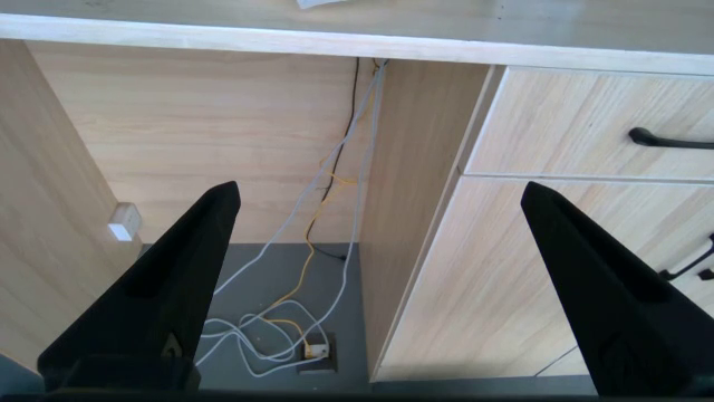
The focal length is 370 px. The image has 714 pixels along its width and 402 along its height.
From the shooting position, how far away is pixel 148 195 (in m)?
1.088

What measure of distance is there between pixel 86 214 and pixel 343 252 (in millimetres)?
725

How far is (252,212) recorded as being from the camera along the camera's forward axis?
116.9 cm

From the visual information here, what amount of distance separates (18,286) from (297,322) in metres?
0.645

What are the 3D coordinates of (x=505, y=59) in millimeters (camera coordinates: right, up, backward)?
(116, 117, -298)

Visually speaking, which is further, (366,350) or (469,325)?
(366,350)

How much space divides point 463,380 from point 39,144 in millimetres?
1110

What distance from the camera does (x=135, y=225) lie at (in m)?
1.109

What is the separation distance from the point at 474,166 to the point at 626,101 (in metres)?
0.142

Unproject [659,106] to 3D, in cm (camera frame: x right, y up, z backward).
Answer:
(27.7, 9.3, -34.8)

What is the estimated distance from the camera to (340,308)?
3.777 feet

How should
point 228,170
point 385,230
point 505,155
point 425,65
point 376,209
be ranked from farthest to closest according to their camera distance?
point 228,170 → point 376,209 → point 385,230 → point 425,65 → point 505,155

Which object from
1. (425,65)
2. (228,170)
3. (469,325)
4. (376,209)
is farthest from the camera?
(228,170)

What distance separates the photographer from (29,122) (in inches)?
30.39

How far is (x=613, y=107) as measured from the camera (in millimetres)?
345

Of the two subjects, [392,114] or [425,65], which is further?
[392,114]

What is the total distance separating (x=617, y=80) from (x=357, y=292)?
3.184 feet

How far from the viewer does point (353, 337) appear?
3.621ft

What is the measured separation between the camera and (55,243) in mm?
847

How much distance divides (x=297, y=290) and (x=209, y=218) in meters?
1.111

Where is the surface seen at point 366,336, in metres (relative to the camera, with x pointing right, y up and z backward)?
(0.022, -0.371, -1.081)

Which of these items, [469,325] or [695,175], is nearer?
[695,175]

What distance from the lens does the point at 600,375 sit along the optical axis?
0.092 m
